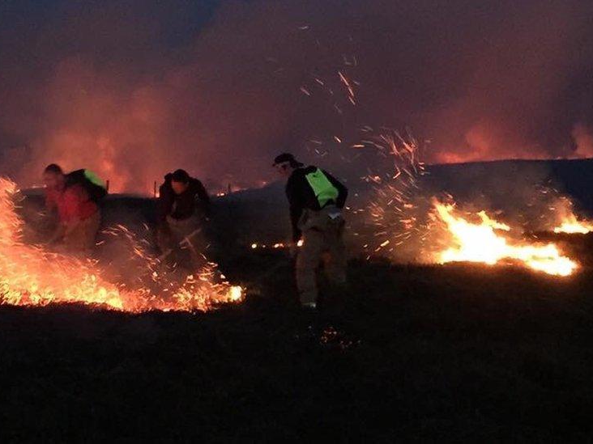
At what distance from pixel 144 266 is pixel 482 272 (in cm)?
535

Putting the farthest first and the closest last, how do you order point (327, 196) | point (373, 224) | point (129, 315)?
point (373, 224), point (327, 196), point (129, 315)

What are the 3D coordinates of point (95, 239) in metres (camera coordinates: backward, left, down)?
(-12.69, 3.15, 0.28)

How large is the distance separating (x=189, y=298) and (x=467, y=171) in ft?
119

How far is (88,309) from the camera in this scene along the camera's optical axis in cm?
851

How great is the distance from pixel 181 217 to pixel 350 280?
2.71 metres

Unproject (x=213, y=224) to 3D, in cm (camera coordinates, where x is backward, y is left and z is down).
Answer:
(-3397, 350, 10)

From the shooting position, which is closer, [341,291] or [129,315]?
[129,315]

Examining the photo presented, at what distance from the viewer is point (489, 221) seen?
63.3 feet

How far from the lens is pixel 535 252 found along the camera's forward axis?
52.5 feet

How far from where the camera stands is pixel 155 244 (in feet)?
51.9

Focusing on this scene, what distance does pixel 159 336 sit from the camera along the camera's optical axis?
7.36 meters

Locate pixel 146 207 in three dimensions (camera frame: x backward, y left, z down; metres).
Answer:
(-38.33, 7.14, -0.69)

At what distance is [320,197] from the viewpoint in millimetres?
9878

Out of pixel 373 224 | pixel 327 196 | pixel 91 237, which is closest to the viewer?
pixel 327 196

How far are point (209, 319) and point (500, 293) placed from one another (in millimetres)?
4228

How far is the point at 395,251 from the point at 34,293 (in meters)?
9.91

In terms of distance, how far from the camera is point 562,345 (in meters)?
7.87

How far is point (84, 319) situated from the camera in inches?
310

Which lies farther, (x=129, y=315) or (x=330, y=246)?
(x=330, y=246)

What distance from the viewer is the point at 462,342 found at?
7.98 m

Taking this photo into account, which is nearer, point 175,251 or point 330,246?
point 330,246

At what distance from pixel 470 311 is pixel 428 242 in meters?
8.78
